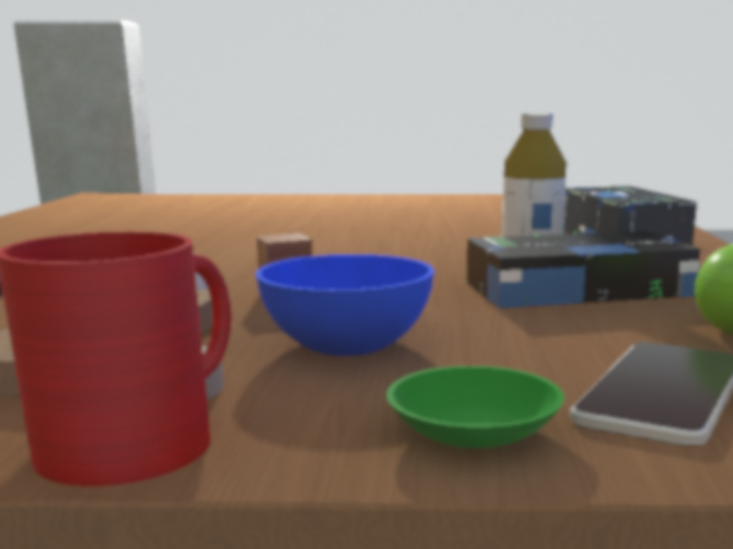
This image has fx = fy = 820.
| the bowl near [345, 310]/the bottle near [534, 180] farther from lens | the bottle |
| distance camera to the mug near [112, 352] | 347 mm |
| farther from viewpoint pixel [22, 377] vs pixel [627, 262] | pixel [627, 262] |
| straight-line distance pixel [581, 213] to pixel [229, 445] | 537 mm |
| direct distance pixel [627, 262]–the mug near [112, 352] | 440 mm |
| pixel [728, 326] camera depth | 541 mm |
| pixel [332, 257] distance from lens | 598 mm |
